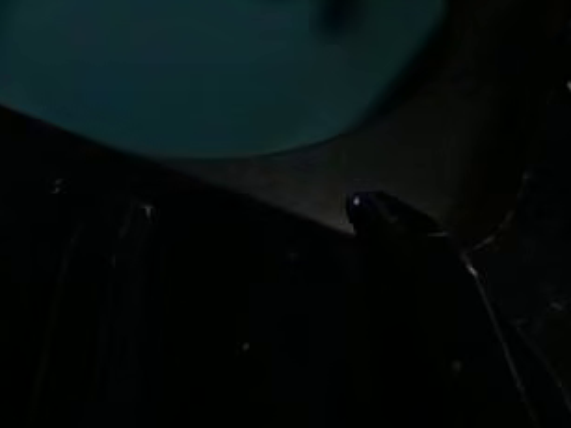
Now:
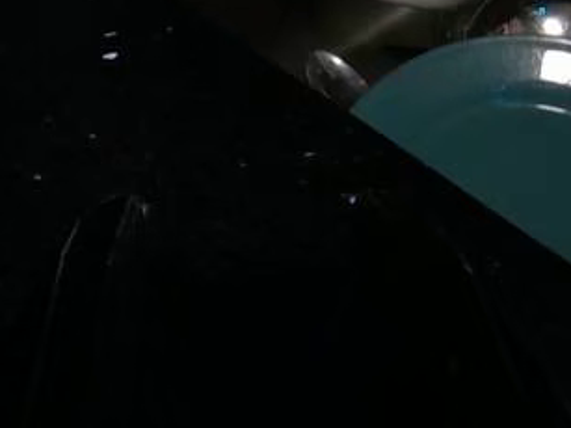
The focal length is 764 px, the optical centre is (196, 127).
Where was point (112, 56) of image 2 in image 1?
out of view
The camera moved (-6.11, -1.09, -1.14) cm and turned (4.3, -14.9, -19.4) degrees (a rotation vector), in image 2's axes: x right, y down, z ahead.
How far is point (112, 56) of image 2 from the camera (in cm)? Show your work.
Match in image 1: out of view, so can't triangulate
Depth by eye ≈ 25.2 cm
